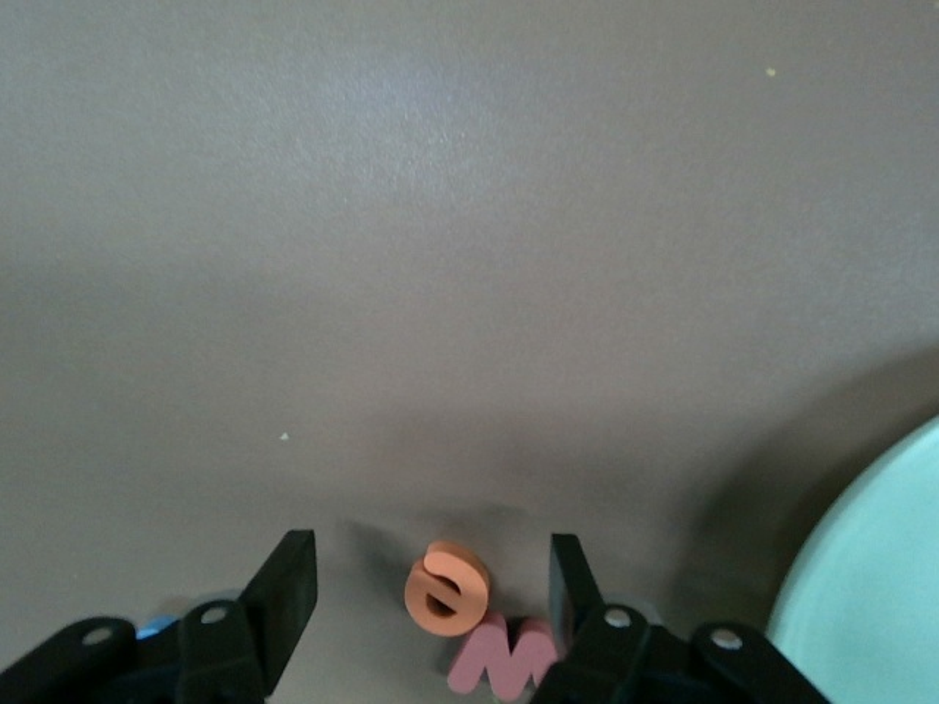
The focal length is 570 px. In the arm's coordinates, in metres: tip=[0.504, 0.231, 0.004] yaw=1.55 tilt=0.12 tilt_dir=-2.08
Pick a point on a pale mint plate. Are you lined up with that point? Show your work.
Pale mint plate: pixel (856, 615)
Going straight down, the gripper lands at: (439, 551)
Gap right in the image ≈ 0.117 m
Gap up in the image ≈ -0.014 m
Image right, in the arm's axes = (cos(yaw), sin(yaw)) = (cos(1.55), sin(1.55)) = (0.021, 1.000)
Image up, in the arm's axes = (-sin(yaw), cos(yaw)) = (-1.000, 0.021)
Move = gap right * image right + gap up * image up = 0.117 * (0.021, 1.000) + (-0.014) * (-1.000, 0.021) = (0.016, 0.117) m
Goal = tip + move = (0.504, 0.231) + (0.016, 0.117) = (0.520, 0.348) m
Distance to move = sqrt(0.016^2 + 0.117^2) = 0.118 m
Lined up (within 0.02 m)? 0.118 >= 0.02, so no
